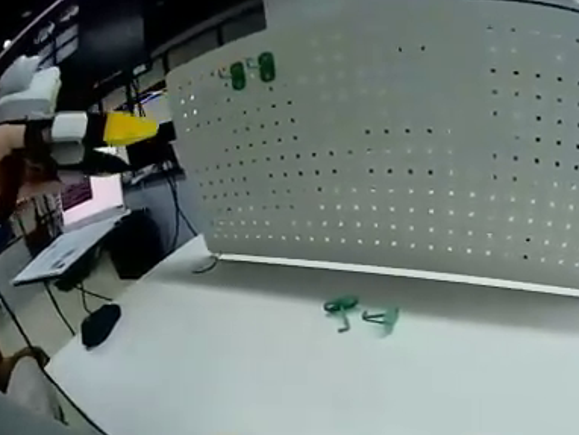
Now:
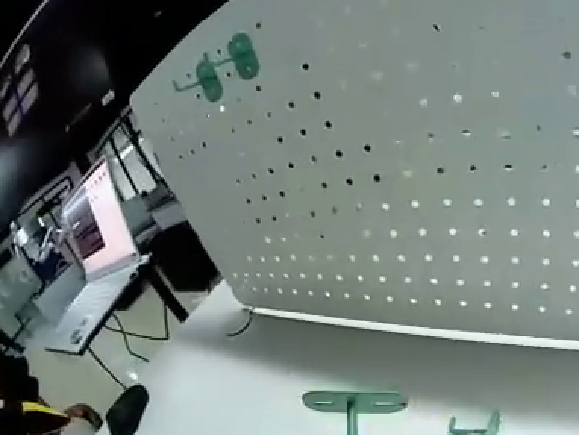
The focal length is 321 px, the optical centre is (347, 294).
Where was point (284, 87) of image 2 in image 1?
[290, 90]
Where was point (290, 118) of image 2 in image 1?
[288, 111]
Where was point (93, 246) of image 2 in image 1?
[78, 198]
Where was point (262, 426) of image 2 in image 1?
[223, 323]
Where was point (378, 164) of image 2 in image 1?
[334, 146]
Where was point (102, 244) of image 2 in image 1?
[89, 196]
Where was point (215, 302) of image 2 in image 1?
[184, 255]
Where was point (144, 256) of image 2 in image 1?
[127, 211]
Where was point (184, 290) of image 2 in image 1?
[128, 278]
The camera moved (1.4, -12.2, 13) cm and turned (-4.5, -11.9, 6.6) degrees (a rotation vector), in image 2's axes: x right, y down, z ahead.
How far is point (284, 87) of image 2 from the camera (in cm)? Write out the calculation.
Match in image 1: (290, 90)
Lens distortion: too large to triangulate
Estimated depth ~ 21.4 cm
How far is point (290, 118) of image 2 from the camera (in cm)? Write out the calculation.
Match in image 1: (288, 111)
Lens distortion: too large to triangulate
Estimated depth ~ 23.4 cm
